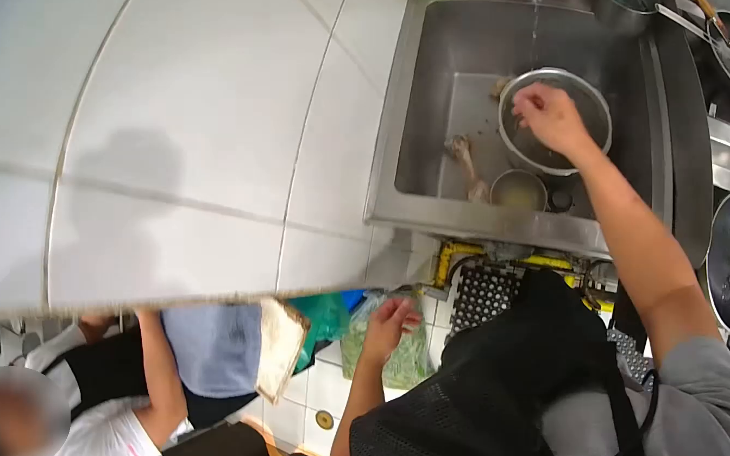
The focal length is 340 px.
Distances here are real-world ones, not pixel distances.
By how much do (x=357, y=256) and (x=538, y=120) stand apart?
0.412m

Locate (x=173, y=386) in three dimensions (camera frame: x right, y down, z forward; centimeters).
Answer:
(-41.6, 31.0, 56.1)

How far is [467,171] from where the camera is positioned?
89.4 cm

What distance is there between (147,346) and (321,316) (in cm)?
39.8

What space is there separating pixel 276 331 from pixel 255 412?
1.372m

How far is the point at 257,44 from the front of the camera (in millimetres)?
355

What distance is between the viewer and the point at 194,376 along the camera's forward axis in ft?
1.831

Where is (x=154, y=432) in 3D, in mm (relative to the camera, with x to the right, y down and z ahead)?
(-461, 397, 496)

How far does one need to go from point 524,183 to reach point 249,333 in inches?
30.68

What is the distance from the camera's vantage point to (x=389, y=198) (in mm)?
659

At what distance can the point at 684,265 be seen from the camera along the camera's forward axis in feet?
0.771

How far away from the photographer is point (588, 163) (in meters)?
0.339

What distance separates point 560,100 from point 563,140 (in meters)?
0.057

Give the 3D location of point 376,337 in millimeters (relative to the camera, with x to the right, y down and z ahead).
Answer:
(16, 180, 533)

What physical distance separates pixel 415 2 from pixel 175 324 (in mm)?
889

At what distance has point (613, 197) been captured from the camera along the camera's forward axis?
31.2cm

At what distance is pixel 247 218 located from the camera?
38.1cm

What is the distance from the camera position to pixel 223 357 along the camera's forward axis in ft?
1.858
